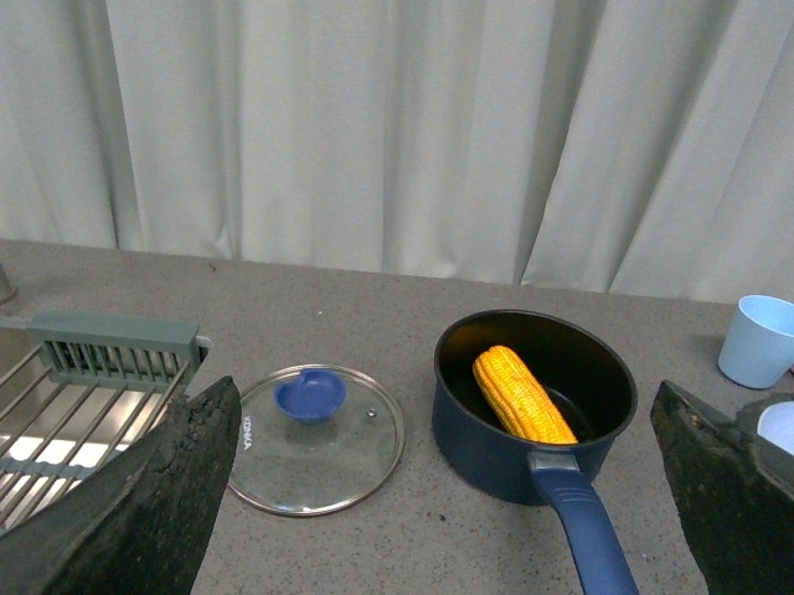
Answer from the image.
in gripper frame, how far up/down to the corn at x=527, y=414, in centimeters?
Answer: 21.6 down
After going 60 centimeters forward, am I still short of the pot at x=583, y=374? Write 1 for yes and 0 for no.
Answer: 0
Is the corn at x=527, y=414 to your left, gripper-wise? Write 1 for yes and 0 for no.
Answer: 0
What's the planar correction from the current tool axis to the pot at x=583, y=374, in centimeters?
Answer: 17.1 to the right, 22.9 down
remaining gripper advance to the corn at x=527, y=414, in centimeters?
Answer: 23.0
